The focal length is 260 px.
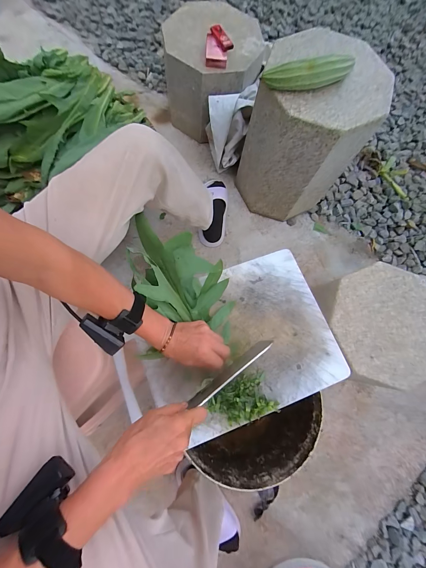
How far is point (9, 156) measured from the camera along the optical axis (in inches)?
24.28

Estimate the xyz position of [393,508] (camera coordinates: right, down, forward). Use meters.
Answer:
(0.492, 0.612, 0.705)

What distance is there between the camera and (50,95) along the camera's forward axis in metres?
0.608

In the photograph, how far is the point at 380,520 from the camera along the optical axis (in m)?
0.698

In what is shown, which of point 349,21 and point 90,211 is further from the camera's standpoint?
point 349,21

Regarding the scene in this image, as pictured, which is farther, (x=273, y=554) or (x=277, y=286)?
(x=273, y=554)

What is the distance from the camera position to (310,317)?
1.664 feet

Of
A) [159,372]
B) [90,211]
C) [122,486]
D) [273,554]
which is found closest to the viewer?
[122,486]

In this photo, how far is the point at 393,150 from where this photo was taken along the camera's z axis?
958 mm

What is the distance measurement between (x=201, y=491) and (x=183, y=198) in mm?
624

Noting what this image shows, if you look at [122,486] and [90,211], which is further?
[90,211]

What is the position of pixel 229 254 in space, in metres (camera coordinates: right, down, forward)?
(0.051, -0.095, 0.818)

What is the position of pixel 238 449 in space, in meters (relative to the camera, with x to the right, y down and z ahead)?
(0.058, 0.369, 0.578)

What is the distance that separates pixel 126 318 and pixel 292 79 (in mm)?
540

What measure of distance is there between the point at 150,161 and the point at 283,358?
0.419 meters

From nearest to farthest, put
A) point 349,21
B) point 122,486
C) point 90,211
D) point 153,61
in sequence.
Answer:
1. point 122,486
2. point 90,211
3. point 153,61
4. point 349,21

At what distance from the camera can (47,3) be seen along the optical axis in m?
1.029

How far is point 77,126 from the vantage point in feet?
2.162

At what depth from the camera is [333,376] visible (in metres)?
0.479

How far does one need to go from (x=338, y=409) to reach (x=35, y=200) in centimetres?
86.9

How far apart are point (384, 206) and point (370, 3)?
1001 millimetres

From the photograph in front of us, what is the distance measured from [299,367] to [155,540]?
32.8cm

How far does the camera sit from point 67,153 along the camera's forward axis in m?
0.621
